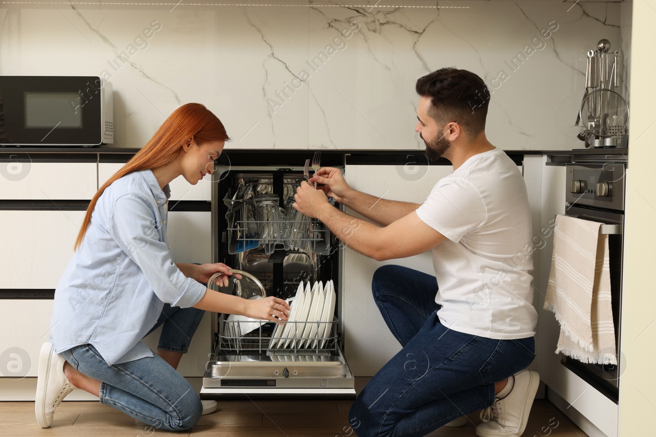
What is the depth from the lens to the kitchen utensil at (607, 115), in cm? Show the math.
Edges: (579, 112), (628, 112)
Real size across the view ~ 17.3 cm
Size in the image = 628 - 579 = 49 px
Focal length ~ 660 px
Distance = focal length * real size / size in the image = 660 * 17.3 / 49 = 233.0 cm
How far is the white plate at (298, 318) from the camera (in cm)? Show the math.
Edges: (303, 284), (284, 346)
Real size across the view ~ 21.0 cm
Size in the image = sqrt((303 - 284)**2 + (346 - 284)**2) = 65 px
Distance = focal length * real size / size in the image = 660 * 21.0 / 65 = 213.2 cm
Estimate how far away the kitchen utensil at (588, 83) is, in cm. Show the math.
Edges: (591, 49), (578, 124)
Real size across the view ~ 27.7 cm
Size in the image = sqrt((591 - 578)**2 + (124 - 49)**2) = 76 px
Distance = focal length * real size / size in the image = 660 * 27.7 / 76 = 240.6 cm
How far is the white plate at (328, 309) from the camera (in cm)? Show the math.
Edges: (332, 280), (322, 347)
Real size across the view ~ 21.8 cm
Size in the image = sqrt((332 - 322)**2 + (347 - 280)**2) = 68 px
Distance = focal length * real size / size in the image = 660 * 21.8 / 68 = 211.6 cm
